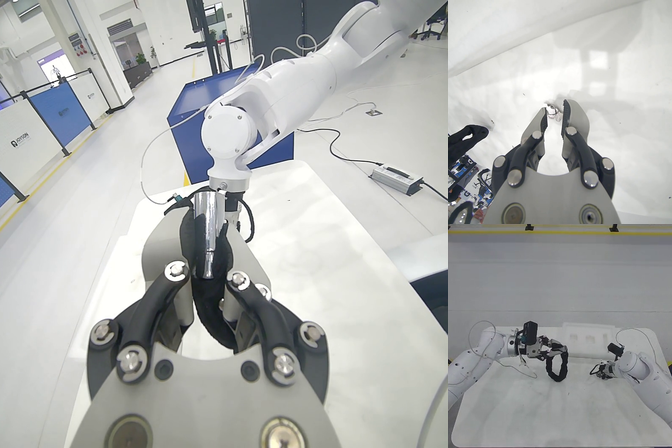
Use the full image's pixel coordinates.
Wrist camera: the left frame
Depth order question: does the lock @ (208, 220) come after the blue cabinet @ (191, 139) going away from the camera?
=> no
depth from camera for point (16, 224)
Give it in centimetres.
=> Estimated at 214.1cm.
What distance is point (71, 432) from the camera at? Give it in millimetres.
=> Its depth is about 264mm.
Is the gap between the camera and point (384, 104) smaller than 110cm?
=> no
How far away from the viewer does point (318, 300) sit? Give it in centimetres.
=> I'd say 35.6cm.
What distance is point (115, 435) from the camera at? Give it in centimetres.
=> The depth is 4.4cm.
